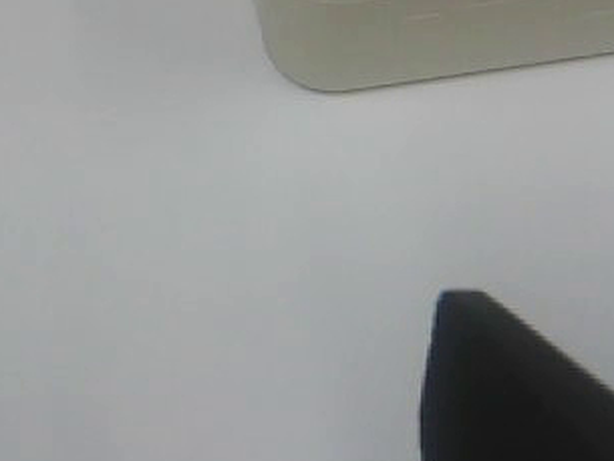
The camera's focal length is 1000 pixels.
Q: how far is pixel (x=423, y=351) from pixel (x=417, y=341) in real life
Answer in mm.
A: roughly 4 millimetres
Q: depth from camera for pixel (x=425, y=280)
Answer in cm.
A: roughly 40.6 centimetres
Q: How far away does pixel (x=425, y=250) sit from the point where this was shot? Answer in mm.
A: roughly 413 millimetres
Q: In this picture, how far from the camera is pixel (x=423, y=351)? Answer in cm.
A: roughly 39.0 centimetres
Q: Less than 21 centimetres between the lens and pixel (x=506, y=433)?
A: yes
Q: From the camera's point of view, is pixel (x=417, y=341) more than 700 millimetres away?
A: no
